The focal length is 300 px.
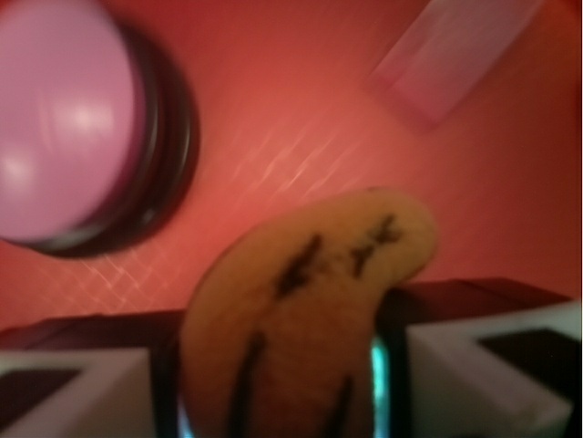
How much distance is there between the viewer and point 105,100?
0.08 meters

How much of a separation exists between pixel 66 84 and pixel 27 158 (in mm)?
24

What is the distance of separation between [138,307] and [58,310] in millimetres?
35

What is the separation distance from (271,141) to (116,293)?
0.277 ft

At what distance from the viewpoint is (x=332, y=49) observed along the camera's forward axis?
10.9 cm

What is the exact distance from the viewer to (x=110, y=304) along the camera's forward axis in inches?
4.58

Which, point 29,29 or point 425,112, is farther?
point 425,112

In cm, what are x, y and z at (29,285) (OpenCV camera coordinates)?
(-10.2, 2.5, 11.6)

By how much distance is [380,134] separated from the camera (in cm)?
11.1

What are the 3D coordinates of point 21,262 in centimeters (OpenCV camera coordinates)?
(-10.5, 1.6, 11.6)

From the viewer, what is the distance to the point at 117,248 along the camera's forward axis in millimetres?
111

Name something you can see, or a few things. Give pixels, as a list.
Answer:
- striped orange-tan plush tiger [301, 311]

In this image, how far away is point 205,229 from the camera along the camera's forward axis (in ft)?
0.37

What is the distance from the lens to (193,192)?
11.2 centimetres

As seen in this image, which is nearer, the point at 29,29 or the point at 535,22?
the point at 29,29

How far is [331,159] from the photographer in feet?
0.37

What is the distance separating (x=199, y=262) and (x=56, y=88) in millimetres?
72

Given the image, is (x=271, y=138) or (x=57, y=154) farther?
(x=271, y=138)
